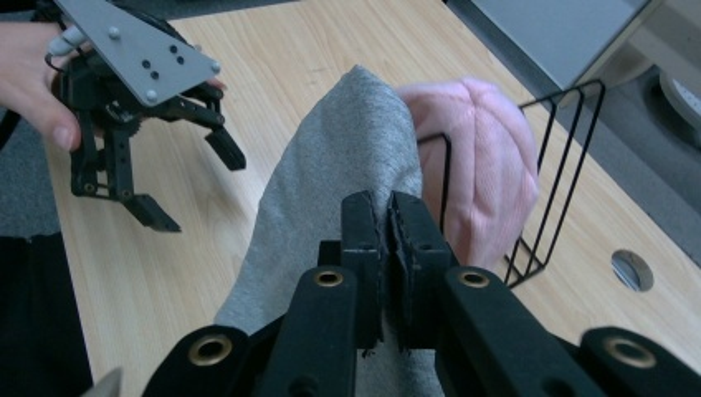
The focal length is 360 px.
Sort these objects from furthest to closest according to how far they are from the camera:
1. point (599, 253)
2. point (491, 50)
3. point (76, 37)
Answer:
point (491, 50) → point (599, 253) → point (76, 37)

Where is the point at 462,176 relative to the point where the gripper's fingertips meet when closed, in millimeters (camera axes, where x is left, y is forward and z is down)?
(-59, 103, -20)

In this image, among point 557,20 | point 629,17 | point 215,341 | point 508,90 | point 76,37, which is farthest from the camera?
point 557,20

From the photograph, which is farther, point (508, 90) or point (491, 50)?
point (491, 50)

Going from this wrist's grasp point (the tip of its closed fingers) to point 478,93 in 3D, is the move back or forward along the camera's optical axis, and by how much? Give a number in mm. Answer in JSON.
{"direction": "forward", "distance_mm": 94}

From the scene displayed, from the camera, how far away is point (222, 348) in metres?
0.057

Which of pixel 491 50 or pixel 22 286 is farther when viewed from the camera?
pixel 491 50

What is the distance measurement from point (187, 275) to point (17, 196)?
38.51 inches

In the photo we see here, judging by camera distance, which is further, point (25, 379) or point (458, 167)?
point (25, 379)

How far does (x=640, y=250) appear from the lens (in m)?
0.417

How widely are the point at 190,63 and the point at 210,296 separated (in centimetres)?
19.2

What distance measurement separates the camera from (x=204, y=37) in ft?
1.563

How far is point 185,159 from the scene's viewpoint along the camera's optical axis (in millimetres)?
378

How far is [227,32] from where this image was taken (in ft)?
1.603

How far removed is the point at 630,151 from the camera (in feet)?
4.562

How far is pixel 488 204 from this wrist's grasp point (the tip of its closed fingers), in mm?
128

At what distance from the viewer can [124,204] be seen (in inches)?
9.94

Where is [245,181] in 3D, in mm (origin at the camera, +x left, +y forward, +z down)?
(109, 377, -18)

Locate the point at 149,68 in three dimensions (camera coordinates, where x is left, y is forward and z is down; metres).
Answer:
(0.121, 0.216, -0.079)

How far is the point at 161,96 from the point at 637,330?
479 mm

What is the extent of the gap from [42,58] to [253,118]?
0.211 m

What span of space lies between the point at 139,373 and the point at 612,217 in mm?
522

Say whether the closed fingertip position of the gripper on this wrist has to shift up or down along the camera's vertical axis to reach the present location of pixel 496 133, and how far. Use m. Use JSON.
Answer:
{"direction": "up", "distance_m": 0.044}

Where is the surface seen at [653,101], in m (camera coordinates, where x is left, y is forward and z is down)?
(-1.344, 1.576, -0.427)

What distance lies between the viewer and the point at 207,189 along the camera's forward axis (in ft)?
1.198

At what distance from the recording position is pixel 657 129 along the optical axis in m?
1.480

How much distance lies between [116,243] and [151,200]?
101mm
